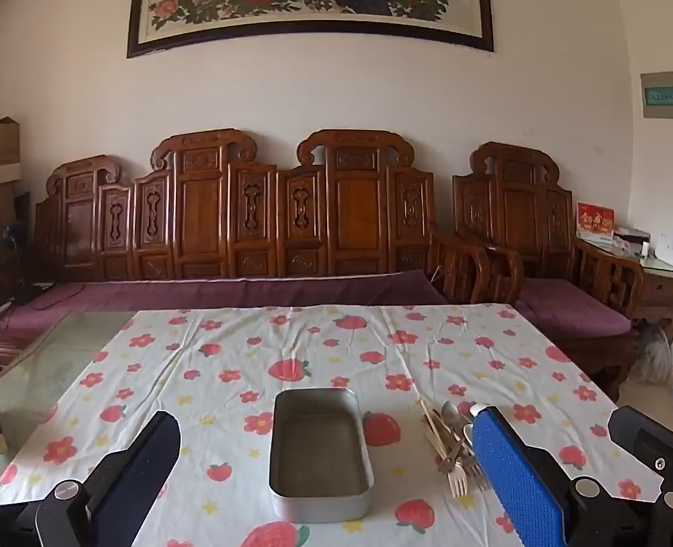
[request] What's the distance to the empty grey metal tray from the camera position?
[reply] 0.46 m
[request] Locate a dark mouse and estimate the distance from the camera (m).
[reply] no dark mouse visible
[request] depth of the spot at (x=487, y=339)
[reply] 0.80 m
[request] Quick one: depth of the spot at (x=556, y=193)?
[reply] 1.60 m
